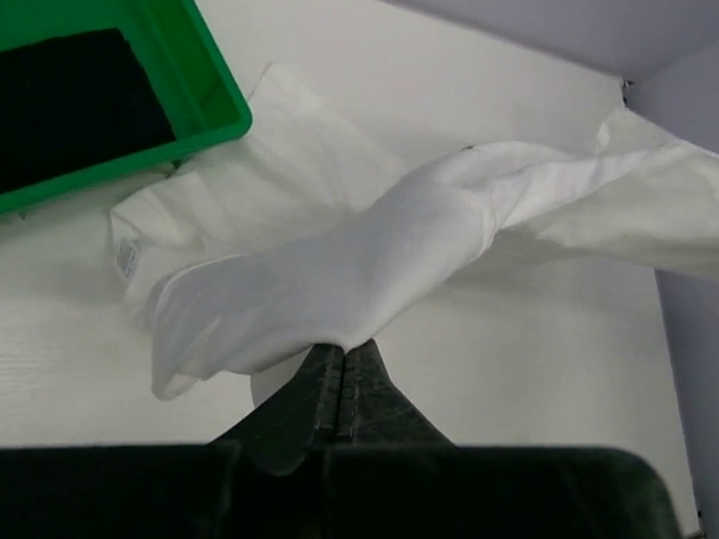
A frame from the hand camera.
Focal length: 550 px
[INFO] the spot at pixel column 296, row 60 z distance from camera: 0.570m
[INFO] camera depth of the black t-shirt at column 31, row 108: 0.394m
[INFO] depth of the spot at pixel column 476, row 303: 0.627m
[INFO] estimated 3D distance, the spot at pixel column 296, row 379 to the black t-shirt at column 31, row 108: 0.389m
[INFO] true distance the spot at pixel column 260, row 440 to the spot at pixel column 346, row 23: 0.615m
